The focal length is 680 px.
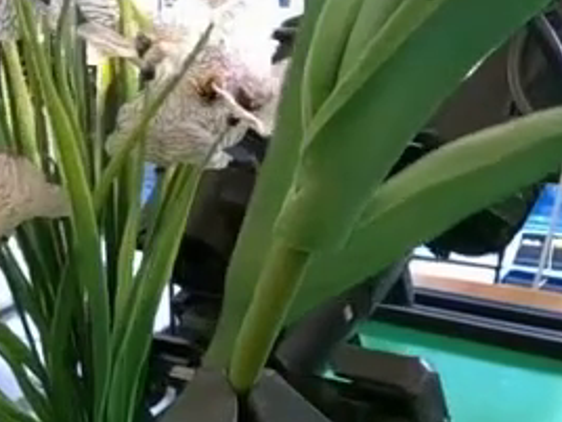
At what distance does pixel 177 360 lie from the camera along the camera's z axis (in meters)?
0.284

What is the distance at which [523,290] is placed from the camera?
786 mm

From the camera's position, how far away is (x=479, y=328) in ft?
2.255

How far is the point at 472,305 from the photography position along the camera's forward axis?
0.735 metres

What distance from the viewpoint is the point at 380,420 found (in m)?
0.224

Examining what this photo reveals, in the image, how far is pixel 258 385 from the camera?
9.6 centimetres

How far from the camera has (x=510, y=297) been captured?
2.488 ft

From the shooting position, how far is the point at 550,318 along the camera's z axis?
710 mm

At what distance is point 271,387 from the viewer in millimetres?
95
